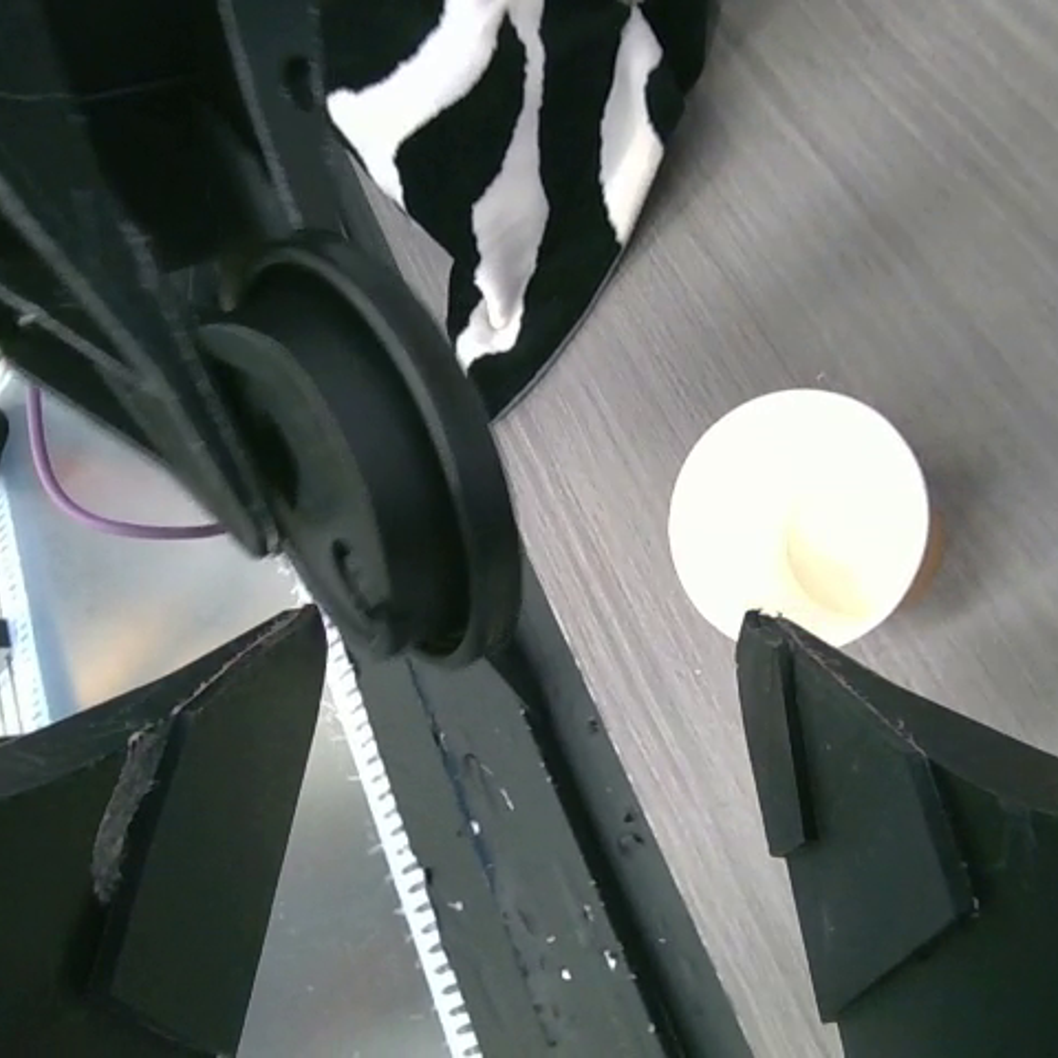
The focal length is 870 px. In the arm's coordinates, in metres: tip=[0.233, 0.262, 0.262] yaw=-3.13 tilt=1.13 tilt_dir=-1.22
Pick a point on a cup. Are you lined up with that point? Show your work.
Cup: pixel (801, 523)
Where the gripper would land if lowered straight down: (531, 632)
Error right in the image ≈ -0.032 m (measured in the arm's xy plane; from this camera angle, the point appears right of the landing spot)
Error up in the image ≈ 0.054 m
Image right, in the arm's axes = (cos(yaw), sin(yaw)) = (cos(-3.13), sin(-3.13)) = (-1.000, -0.012)
Image up, in the arm's axes = (-sin(yaw), cos(yaw)) = (0.012, -1.000)
Move = error right · image right + error up · image up = -0.032 · (-1.000, -0.012) + 0.054 · (0.012, -1.000) = (0.033, -0.054) m
New position = tip + move = (0.233, 0.262) + (0.033, -0.054) = (0.266, 0.208) m
Length of the move = √(0.033² + (-0.054)²) = 0.063 m
Lined up (within 0.02 m)? 0.063 ≥ 0.02, so no
